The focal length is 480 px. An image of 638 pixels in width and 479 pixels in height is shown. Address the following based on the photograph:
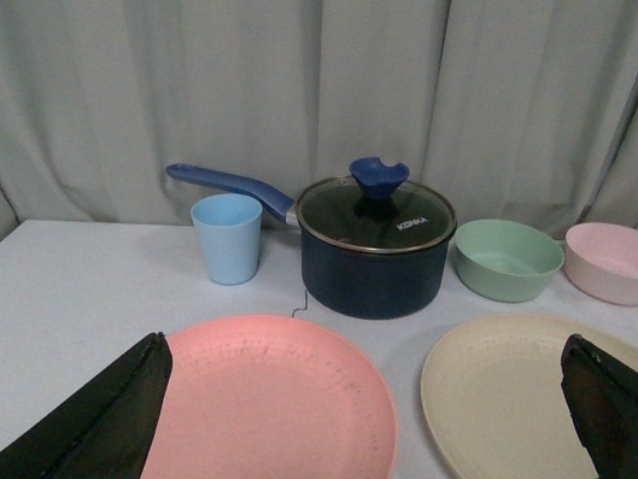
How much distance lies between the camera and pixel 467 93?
1.701ft

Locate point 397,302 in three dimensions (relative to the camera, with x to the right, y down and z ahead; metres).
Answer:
(0.080, 0.064, 0.494)

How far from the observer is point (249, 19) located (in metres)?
0.483

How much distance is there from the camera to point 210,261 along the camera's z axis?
0.531 meters

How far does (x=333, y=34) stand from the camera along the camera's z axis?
1.592ft

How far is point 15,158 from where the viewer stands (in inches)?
22.92

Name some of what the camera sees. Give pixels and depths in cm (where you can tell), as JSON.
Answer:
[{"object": "cream plate", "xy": [516, 416]}, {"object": "pink plate", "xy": [264, 416], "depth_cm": 39.2}]

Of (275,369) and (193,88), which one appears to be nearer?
(275,369)

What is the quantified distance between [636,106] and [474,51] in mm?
216

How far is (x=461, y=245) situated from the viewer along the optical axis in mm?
595

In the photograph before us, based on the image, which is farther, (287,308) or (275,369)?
(287,308)

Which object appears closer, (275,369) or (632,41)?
(275,369)

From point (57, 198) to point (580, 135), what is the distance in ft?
2.155

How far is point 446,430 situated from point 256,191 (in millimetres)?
320

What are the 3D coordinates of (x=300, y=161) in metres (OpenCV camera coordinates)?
(-0.022, -0.094, 0.576)

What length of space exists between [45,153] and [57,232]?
4.59 inches

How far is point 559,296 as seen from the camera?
550mm

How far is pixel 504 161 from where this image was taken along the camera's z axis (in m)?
0.568
